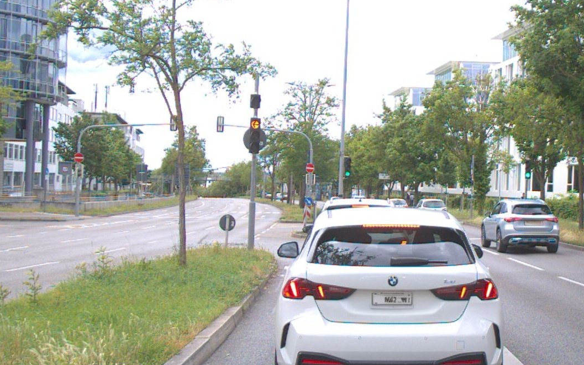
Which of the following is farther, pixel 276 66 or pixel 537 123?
pixel 537 123

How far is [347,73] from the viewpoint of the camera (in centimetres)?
3893

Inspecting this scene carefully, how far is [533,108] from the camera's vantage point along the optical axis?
38500mm

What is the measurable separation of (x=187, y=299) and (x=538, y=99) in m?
30.2

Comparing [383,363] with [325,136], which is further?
[325,136]

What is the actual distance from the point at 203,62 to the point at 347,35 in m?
23.5

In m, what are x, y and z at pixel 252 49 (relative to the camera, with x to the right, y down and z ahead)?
(-0.69, -2.25, 16.10)

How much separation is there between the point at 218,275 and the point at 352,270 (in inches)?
334

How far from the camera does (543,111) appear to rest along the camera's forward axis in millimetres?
39484

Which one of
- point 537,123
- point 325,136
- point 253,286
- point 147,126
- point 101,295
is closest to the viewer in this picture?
point 101,295

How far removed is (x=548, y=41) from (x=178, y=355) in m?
26.1

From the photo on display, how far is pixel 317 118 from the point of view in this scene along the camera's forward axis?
8024 centimetres

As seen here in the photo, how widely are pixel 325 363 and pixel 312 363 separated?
0.10m

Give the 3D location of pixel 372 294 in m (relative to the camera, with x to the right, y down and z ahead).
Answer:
(0.59, 0.78, 6.51)

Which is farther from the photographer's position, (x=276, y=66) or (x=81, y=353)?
(x=276, y=66)

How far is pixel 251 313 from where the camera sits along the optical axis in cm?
1247

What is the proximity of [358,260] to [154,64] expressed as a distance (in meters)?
9.93

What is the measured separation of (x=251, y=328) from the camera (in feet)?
35.9

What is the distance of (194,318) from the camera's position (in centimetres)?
1002

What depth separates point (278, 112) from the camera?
7926cm

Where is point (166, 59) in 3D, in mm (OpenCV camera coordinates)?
(-2122, -1992, 15567)

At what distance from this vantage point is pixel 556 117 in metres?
37.4

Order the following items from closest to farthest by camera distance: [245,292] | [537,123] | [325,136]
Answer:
[245,292] < [537,123] < [325,136]
